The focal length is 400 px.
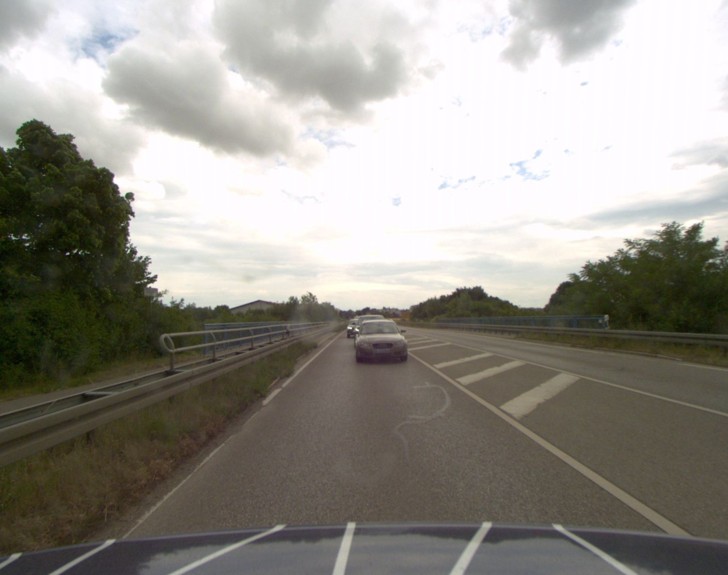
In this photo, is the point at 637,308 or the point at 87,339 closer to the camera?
the point at 87,339

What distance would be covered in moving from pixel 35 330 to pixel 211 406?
661cm

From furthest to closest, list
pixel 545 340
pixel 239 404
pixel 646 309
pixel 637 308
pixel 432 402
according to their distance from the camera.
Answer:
pixel 545 340
pixel 637 308
pixel 646 309
pixel 432 402
pixel 239 404

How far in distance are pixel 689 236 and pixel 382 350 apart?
41.4 feet

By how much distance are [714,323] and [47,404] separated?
1963cm

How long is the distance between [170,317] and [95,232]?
173 inches

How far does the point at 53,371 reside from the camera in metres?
9.83

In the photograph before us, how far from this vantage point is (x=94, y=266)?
47.5 ft

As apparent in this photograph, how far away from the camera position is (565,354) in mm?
15188

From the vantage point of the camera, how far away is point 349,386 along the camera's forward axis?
9.57 meters

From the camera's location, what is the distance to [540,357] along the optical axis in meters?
14.3

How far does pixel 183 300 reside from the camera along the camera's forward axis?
18988 millimetres

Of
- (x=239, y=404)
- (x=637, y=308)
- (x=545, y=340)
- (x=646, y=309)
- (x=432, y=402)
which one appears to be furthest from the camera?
(x=545, y=340)

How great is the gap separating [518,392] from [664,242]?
13687mm

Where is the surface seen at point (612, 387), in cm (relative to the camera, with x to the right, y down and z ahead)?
(520, 213, 842)

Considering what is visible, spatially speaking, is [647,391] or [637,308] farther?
[637,308]

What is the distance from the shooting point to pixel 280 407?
7.37 meters

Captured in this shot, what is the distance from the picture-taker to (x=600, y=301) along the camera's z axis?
65.8 ft

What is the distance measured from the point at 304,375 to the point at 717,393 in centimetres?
932

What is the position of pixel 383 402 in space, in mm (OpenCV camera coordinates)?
(362, 2243, 7624)

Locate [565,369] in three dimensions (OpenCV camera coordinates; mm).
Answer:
(5673, 2348, 11393)

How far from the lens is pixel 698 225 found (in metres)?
16.3

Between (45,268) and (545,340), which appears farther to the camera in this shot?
(545,340)
